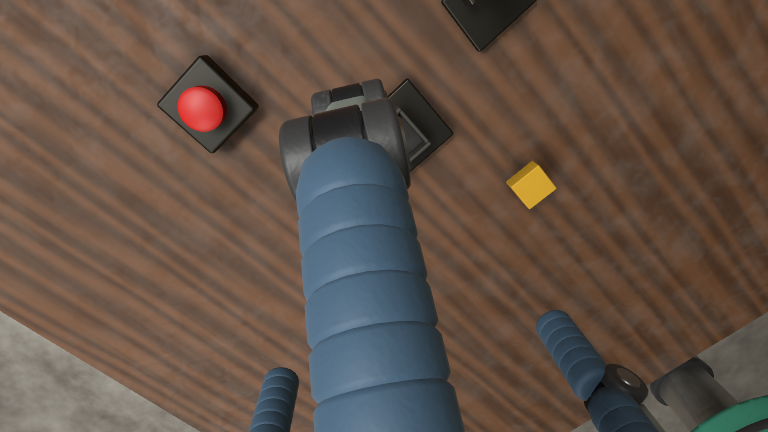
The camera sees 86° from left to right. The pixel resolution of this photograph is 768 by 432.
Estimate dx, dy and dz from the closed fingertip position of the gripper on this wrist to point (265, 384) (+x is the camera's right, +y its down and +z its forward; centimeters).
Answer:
(-5.8, 4.4, 0.5)

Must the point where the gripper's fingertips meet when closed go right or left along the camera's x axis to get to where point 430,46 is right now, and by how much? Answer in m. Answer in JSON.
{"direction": "right", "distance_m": 0.054}

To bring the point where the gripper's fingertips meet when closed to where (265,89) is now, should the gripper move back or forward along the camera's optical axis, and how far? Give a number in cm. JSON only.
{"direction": "forward", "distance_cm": 37.8}

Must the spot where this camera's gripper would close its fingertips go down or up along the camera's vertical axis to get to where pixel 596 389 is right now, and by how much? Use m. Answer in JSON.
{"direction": "down", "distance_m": 0.034}

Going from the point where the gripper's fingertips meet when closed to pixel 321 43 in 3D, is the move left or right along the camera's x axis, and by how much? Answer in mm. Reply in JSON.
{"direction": "left", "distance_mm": 87}

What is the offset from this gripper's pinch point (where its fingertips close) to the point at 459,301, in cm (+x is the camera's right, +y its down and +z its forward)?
(12.2, 11.6, 53.2)

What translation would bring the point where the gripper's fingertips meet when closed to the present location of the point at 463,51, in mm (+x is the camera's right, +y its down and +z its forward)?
(98, -245, 373)

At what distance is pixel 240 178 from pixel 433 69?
12.21 inches

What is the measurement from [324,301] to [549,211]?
0.657 meters

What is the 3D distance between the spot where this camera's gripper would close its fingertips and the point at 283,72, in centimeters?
45.1

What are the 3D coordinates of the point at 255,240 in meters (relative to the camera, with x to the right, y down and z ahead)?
(-0.198, 0.038, 0.639)

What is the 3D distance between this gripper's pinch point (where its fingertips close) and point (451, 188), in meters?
0.464

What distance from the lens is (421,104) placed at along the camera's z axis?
0.557m

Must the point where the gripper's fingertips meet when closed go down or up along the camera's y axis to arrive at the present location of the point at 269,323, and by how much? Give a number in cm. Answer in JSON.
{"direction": "down", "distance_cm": 15.3}

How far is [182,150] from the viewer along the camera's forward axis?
578 mm

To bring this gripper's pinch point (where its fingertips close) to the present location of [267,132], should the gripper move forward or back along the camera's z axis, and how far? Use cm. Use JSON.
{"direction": "forward", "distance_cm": 40.1}

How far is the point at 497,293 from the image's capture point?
0.703 m

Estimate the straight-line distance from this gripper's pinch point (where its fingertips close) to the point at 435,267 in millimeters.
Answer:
511

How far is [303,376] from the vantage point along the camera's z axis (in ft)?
2.469

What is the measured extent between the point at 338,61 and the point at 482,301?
44.7 cm
